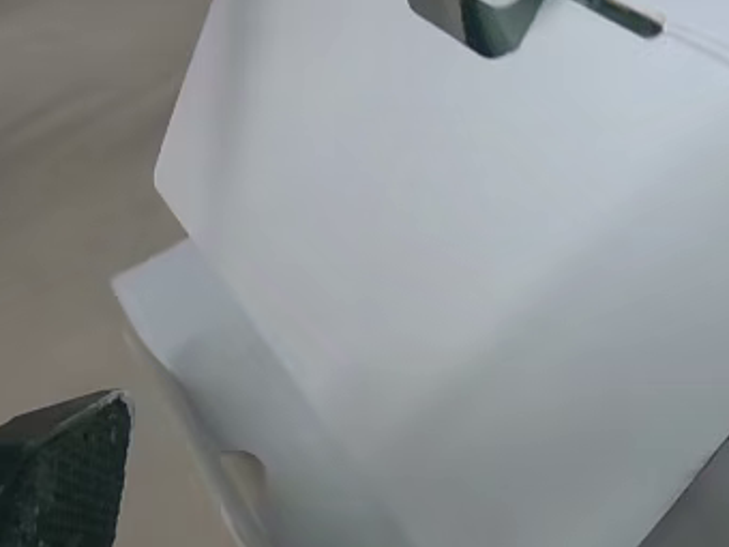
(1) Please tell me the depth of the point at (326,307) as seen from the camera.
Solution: 14.8 cm
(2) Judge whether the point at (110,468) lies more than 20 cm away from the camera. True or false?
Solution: false
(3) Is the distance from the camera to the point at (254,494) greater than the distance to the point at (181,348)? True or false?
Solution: false
